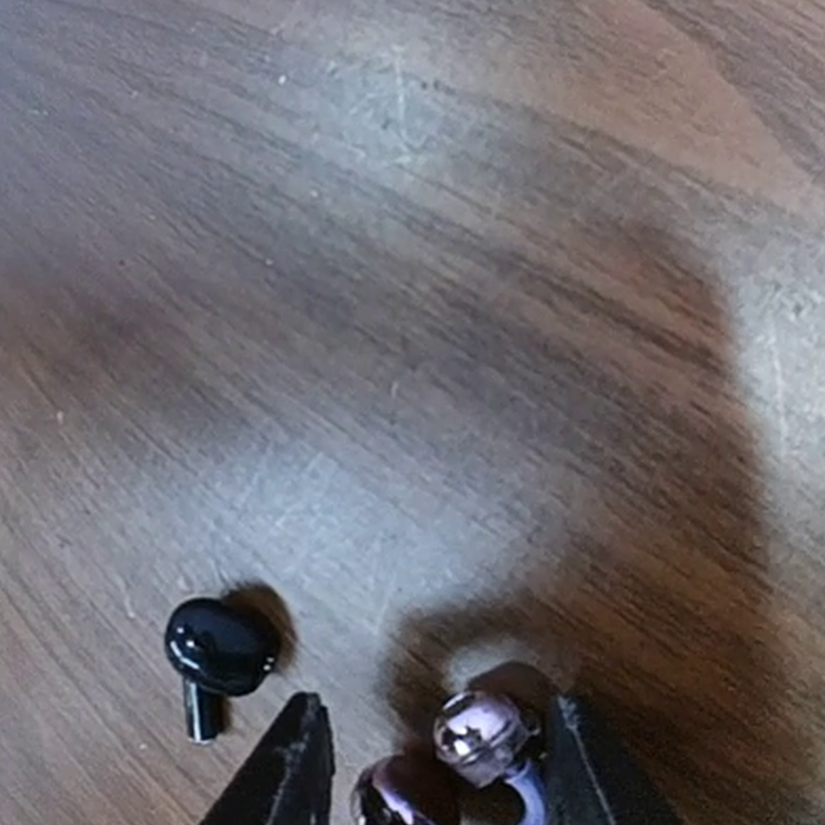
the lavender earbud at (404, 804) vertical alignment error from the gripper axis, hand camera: Down: 0.5 inches.
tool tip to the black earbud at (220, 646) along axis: 0.6 inches.
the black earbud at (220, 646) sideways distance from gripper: Left: 1.4 inches.
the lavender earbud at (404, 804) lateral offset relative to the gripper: Left: 0.2 inches.
